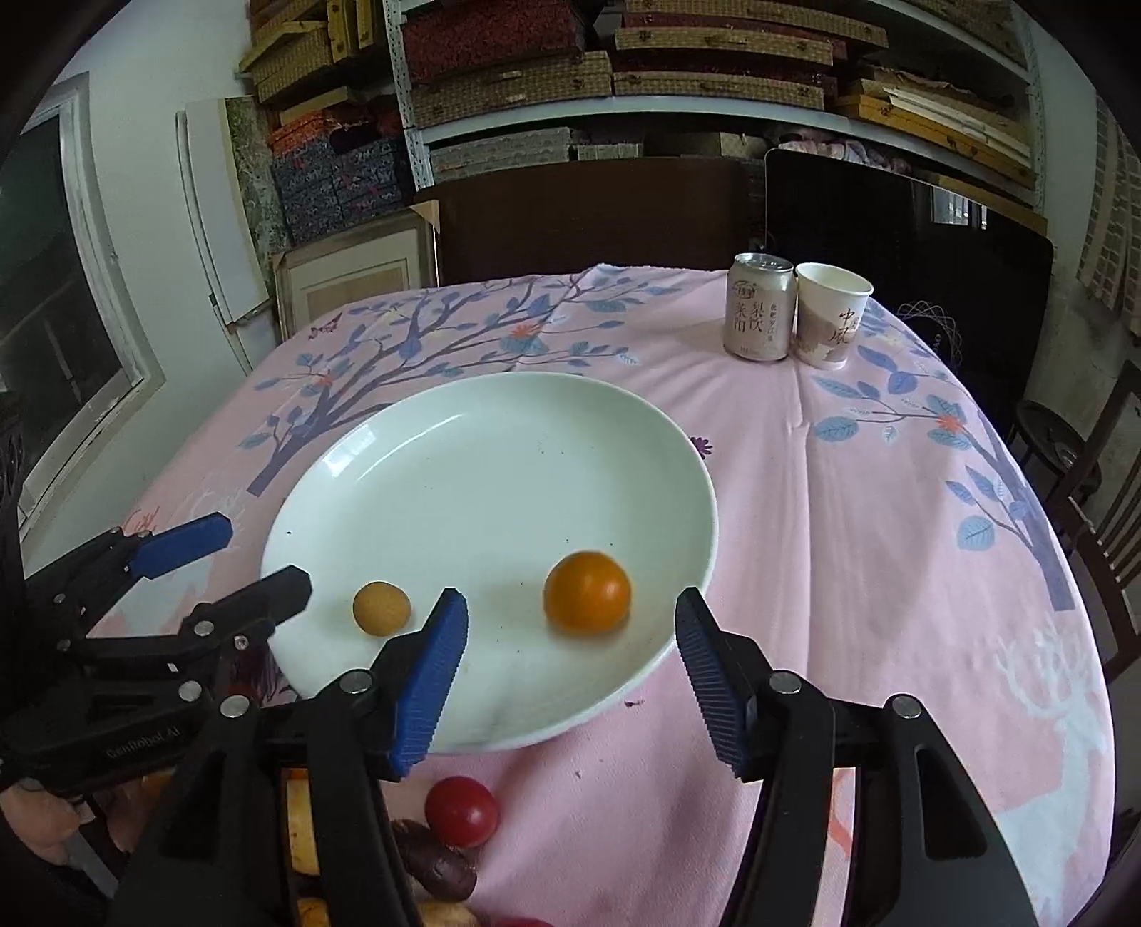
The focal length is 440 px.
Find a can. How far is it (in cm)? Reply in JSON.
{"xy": [762, 284], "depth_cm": 31.3}
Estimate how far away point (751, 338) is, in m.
0.350
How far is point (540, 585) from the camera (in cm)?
22.0
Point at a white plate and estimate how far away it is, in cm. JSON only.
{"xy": [473, 484], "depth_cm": 27.7}
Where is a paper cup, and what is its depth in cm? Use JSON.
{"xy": [829, 294], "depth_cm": 29.2}
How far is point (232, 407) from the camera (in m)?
0.427
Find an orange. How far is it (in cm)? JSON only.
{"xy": [588, 587], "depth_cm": 17.7}
